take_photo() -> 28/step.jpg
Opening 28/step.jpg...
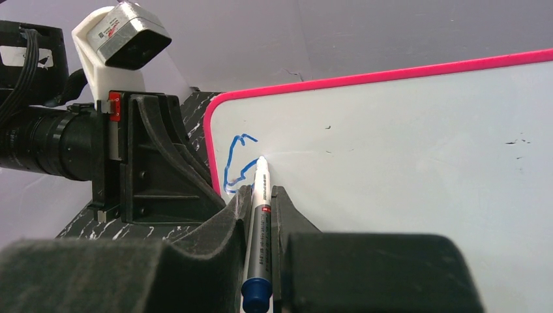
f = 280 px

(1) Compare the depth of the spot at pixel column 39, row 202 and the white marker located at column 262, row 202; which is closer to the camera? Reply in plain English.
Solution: Looks like the white marker located at column 262, row 202.
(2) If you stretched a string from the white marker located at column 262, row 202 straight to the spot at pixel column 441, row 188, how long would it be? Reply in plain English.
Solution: Approximately 0.112 meters.
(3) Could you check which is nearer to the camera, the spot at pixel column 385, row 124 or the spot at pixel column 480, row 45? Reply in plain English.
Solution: The spot at pixel column 385, row 124 is closer.
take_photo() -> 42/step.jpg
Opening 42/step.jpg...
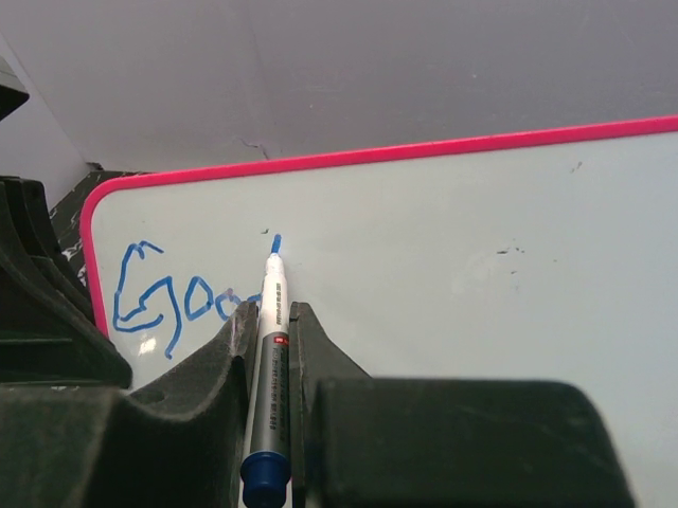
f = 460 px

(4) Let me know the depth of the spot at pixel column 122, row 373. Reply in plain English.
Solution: Depth: 0.223 meters.
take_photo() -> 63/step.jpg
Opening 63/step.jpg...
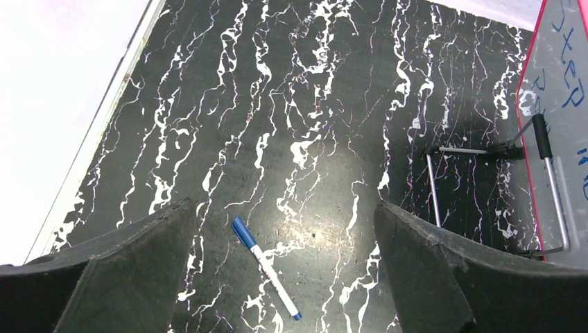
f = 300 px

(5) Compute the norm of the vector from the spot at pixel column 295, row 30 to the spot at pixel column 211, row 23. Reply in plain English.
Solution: 0.130 meters
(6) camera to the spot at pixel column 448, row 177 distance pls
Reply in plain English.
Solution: I'd estimate 0.433 meters.
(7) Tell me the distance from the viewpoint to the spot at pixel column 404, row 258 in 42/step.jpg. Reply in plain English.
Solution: About 0.198 meters from the camera.
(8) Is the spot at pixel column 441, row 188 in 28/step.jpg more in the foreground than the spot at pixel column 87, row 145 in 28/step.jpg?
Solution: Yes.
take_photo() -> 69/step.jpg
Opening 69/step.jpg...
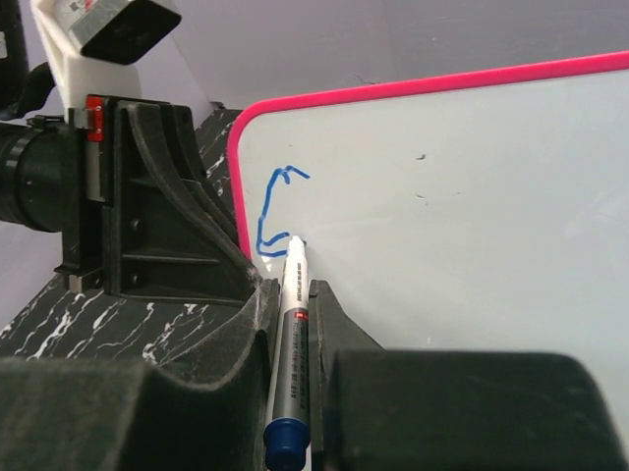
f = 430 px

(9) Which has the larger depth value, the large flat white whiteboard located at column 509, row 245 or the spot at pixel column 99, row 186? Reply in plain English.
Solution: It's the spot at pixel column 99, row 186.
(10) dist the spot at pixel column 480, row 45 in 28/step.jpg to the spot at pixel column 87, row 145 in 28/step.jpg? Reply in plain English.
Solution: I get 0.527 meters.
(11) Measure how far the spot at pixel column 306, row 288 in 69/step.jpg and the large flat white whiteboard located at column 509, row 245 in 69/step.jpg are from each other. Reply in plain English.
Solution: Estimated: 0.086 meters.
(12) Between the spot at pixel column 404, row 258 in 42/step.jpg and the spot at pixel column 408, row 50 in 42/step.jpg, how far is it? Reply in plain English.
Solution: The distance is about 0.370 meters.
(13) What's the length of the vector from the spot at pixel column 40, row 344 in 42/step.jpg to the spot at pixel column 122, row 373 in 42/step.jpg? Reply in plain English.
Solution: Around 0.042 meters, point to point.
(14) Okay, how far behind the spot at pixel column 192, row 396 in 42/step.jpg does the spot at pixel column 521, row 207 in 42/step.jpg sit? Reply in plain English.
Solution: 0.117 meters, approximately.
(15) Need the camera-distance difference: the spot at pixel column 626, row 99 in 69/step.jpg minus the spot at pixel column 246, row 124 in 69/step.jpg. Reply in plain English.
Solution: Depth difference is -0.060 meters.
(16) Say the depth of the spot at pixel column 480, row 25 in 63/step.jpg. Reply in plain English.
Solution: Estimated at 0.530 meters.
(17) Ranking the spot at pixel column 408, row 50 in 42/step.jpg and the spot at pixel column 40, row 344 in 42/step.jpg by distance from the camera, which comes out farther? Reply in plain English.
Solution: Looks like the spot at pixel column 408, row 50 in 42/step.jpg.
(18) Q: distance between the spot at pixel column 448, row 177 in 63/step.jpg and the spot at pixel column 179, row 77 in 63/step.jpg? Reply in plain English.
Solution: Straight line: 0.415 meters.
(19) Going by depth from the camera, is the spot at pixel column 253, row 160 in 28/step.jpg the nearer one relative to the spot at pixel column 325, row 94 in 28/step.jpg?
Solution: No.
